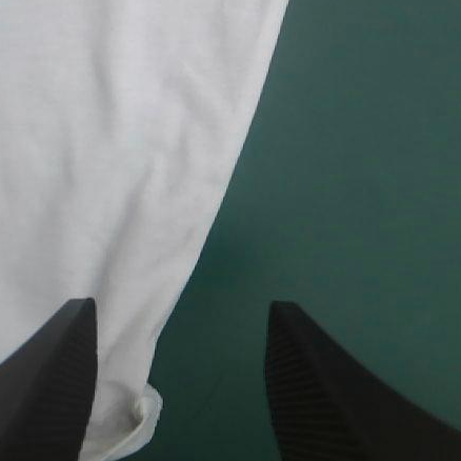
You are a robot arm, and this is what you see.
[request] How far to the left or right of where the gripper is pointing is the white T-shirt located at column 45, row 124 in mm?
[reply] 58 mm to the left
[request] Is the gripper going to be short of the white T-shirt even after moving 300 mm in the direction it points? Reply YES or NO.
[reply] NO
